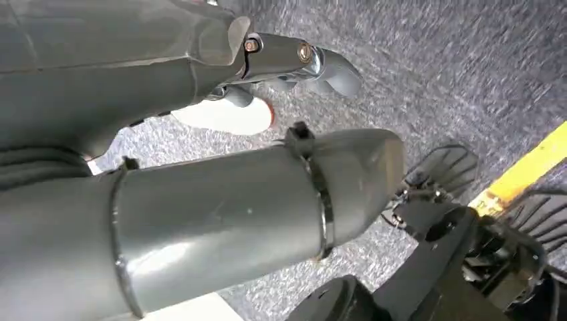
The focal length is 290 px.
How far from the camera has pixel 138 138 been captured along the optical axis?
1135 millimetres

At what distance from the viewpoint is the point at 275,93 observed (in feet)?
2.532

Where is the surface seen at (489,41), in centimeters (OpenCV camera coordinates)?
(36.1, -21.6, 50.7)

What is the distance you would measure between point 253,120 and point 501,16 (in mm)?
561

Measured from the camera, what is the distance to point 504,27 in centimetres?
49.1

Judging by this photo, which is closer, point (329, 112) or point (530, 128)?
point (530, 128)

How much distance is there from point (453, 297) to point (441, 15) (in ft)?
1.720

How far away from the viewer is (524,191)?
555 millimetres

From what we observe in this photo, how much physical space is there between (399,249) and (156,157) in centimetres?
91.7

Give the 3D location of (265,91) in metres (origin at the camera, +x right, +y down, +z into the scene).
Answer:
(-0.064, -0.193, 0.782)

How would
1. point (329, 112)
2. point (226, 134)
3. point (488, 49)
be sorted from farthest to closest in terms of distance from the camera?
point (226, 134)
point (329, 112)
point (488, 49)

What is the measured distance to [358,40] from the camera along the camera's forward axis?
24.48 inches

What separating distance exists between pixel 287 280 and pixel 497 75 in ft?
2.819

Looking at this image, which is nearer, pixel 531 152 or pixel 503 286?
pixel 503 286

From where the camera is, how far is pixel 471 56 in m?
0.528

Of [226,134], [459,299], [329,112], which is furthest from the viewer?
[226,134]

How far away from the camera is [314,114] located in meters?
0.736

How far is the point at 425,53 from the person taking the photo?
22.20 inches

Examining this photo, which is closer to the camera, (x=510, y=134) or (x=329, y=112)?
(x=510, y=134)

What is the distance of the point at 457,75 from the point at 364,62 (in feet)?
0.611

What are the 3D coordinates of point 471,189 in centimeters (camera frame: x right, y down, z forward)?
(38.7, 5.8, 60.0)

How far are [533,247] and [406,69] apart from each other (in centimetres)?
44.1

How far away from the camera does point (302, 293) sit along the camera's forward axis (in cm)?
99.7
